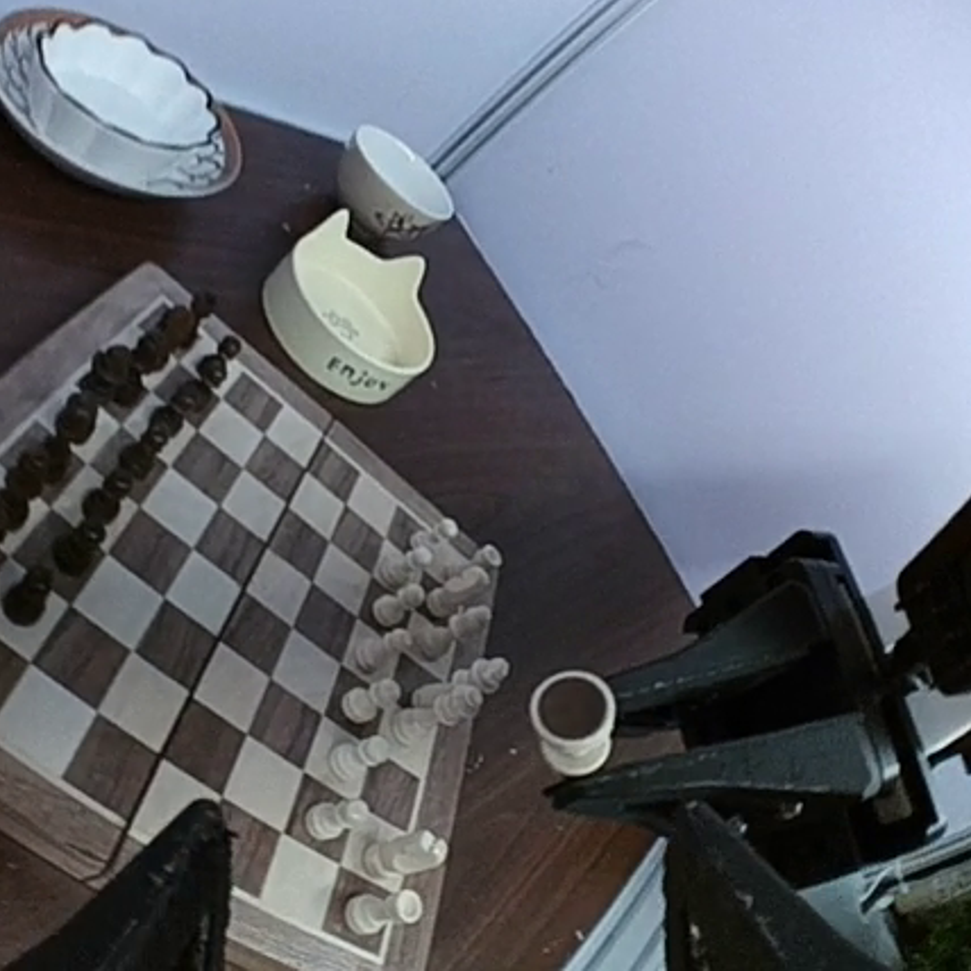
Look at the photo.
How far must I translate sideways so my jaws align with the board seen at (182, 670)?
left by 106mm
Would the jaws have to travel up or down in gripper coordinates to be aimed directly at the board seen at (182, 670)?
down
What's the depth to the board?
283mm
